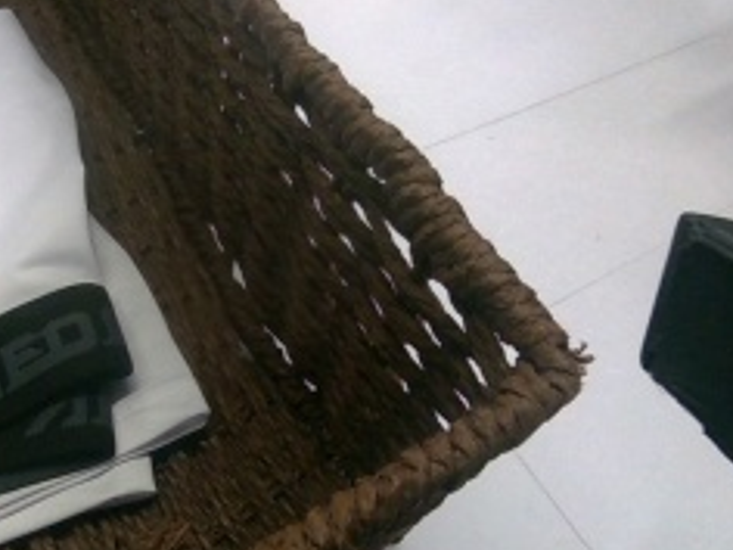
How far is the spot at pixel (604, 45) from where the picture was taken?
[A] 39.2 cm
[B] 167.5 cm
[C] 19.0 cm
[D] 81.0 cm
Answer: [A] 39.2 cm
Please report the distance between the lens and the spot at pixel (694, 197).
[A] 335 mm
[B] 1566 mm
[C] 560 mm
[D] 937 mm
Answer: [A] 335 mm
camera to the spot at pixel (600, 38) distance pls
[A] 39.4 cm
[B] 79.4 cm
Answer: [A] 39.4 cm
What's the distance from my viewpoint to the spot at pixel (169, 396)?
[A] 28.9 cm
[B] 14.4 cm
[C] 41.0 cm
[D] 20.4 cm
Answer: [D] 20.4 cm
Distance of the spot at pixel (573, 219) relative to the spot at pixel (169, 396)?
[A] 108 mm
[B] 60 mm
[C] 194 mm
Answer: [C] 194 mm
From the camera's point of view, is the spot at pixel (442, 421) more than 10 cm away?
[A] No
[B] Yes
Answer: [B] Yes
